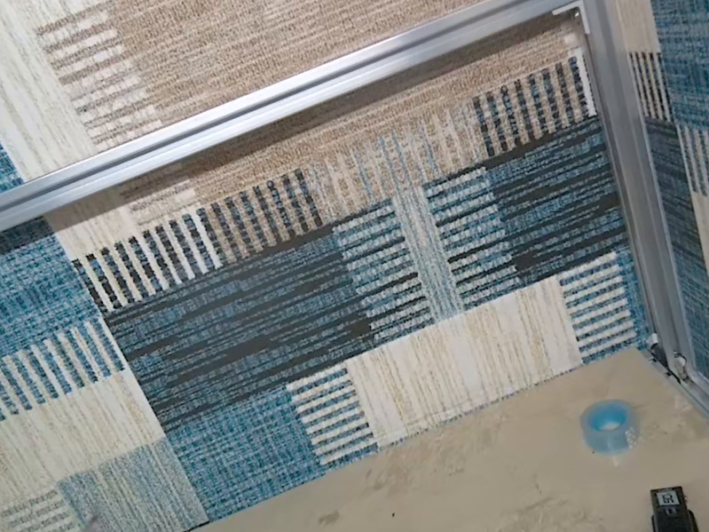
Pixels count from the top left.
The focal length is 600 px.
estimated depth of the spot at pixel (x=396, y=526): 60 cm
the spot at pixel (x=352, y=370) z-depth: 70 cm
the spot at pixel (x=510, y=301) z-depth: 68 cm
